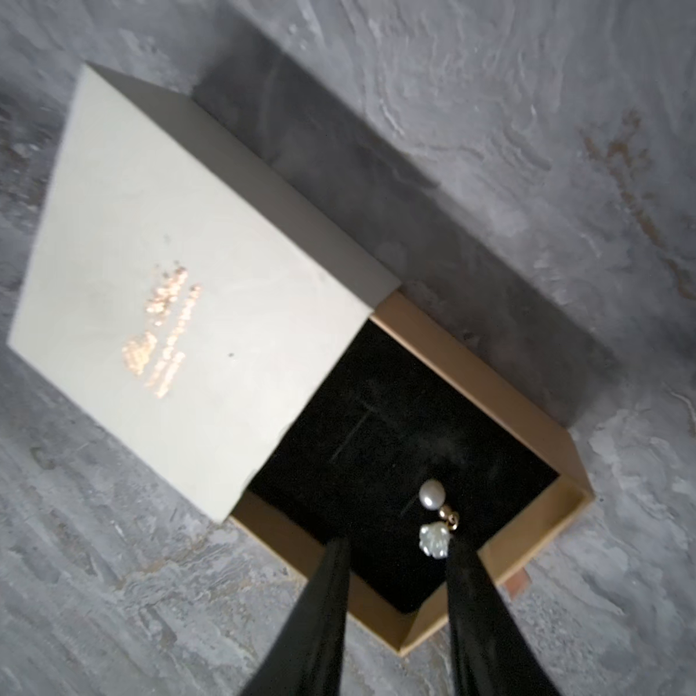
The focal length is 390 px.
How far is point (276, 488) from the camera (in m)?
0.141
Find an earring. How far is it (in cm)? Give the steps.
Pixel: (436, 535)
Endpoints: (438, 481), (439, 558)
Size in the image = sqrt((439 - 438)^2 + (558 - 481)^2) = 77 px
Physical size ≈ 2.6 cm
Distance = focal length * physical size / size in the image = 390 * 2.6 / 77 = 13.2 cm
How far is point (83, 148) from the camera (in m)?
0.101
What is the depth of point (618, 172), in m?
0.108
